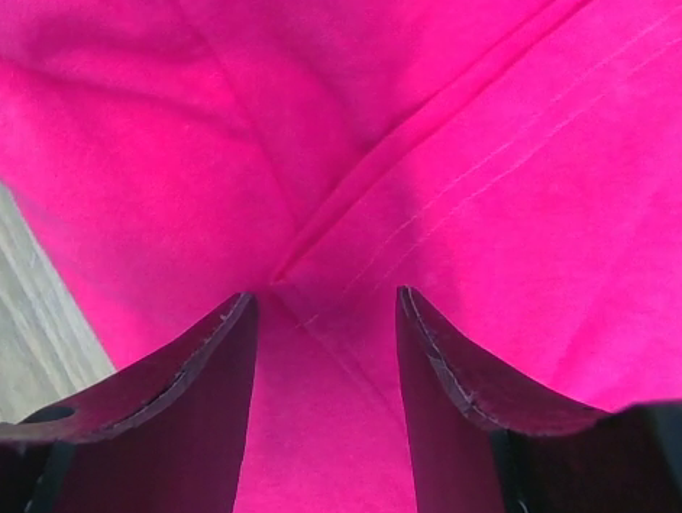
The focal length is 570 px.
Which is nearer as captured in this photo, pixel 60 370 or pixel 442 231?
pixel 442 231

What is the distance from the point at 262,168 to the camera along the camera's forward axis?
150mm

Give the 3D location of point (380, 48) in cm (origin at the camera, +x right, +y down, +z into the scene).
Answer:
(1.0, -5.3, 14.2)

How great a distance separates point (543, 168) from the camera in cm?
15.5

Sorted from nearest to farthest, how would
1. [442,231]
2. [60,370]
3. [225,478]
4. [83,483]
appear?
1. [83,483]
2. [225,478]
3. [442,231]
4. [60,370]

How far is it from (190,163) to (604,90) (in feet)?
0.360

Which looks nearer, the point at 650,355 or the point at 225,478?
the point at 225,478

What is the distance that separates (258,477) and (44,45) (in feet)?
0.444

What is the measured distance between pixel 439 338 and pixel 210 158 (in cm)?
7.7

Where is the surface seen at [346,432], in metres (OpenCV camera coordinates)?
(0.002, 0.053, 0.177)

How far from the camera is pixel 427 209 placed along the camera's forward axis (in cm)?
15.9

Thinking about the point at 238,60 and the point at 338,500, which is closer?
the point at 238,60

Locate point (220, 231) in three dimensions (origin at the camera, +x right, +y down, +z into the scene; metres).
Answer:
(-0.032, -0.007, 0.154)

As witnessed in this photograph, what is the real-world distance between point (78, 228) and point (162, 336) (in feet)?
0.126

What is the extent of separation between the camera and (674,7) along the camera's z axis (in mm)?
137

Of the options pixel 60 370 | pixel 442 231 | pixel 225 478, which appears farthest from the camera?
pixel 60 370

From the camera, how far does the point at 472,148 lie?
0.152m

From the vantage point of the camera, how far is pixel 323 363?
168mm

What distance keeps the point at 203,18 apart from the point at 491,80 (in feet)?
0.240

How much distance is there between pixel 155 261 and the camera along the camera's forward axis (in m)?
0.155

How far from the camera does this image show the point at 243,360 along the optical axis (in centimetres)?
12.3

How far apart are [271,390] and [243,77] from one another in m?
0.089

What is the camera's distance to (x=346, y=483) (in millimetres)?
182
